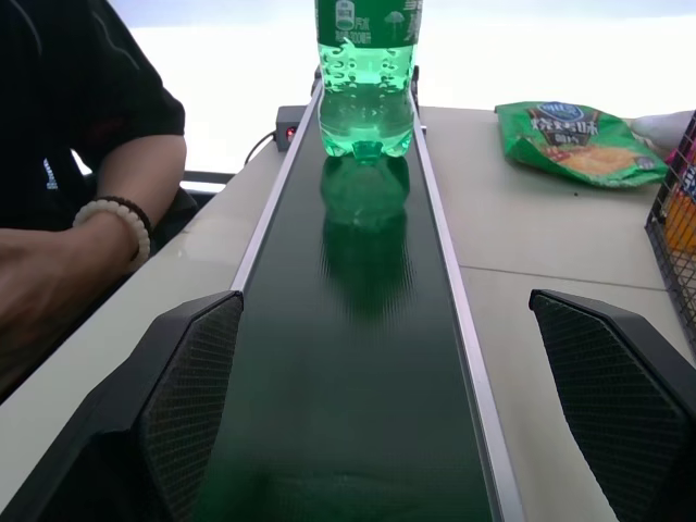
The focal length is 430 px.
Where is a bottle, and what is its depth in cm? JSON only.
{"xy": [368, 37], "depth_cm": 22.9}
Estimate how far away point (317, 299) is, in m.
0.17
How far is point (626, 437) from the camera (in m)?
0.07
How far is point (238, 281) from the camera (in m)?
0.18
